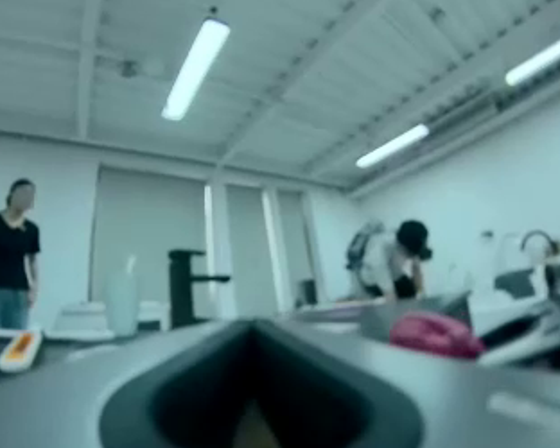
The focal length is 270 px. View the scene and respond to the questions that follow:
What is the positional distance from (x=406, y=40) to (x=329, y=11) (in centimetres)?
93.0

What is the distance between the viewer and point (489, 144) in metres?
3.600

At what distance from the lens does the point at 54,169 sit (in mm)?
2481

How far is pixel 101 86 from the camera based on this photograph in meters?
2.132

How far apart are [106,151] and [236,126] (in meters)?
1.727

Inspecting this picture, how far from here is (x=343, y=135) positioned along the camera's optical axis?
387.0 cm

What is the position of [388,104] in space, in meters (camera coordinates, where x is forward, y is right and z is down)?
(3.272, 1.471, -1.538)

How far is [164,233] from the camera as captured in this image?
3.239 meters

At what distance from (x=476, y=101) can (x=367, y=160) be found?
174.7 centimetres

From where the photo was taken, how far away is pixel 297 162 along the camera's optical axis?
454.6cm

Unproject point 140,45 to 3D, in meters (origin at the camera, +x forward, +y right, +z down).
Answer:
(1.809, -1.172, -1.522)

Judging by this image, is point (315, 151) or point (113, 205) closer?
point (113, 205)

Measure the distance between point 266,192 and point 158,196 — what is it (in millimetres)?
1728

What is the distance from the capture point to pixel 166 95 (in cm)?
249.4

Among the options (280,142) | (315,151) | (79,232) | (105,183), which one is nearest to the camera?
(79,232)

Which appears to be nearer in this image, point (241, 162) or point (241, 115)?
point (241, 115)

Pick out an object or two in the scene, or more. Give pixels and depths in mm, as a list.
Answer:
- cloth [438,336]: 199 mm

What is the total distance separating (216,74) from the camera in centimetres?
234.0
